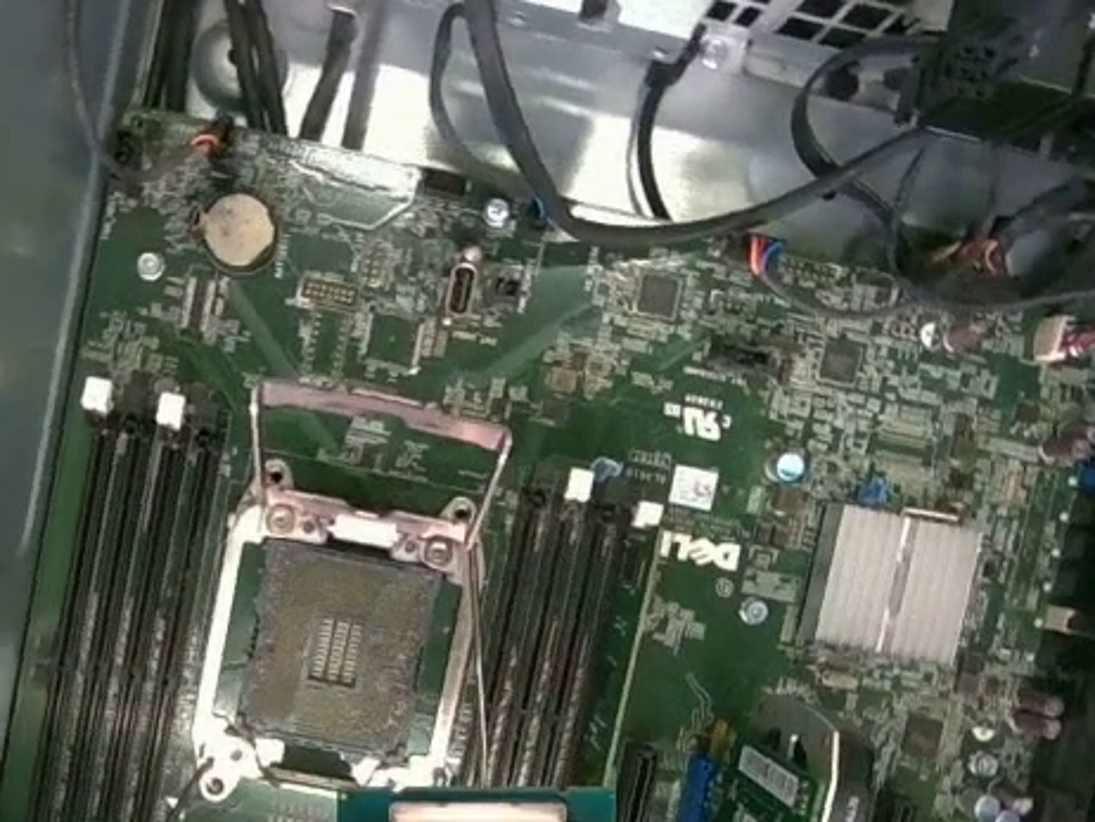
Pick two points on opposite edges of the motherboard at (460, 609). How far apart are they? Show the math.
Actual size ≈ 31.6 cm
Edges: (40, 559), (1066, 682)
Size in pixels = √((1066 - 40)² + (682 - 559)²) = 1033 px
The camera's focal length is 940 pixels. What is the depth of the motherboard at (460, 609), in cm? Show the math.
Distance from the camera = focal length · actual size / size in pixels = 940 · 31.6 / 1033 = 28.8 cm
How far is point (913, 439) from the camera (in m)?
0.284
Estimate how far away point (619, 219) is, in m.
0.280
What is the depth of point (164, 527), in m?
0.274
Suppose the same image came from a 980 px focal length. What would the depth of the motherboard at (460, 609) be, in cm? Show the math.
Distance from the camera = focal length · actual size / size in pixels = 980 · 31.6 / 1033 = 30.0 cm
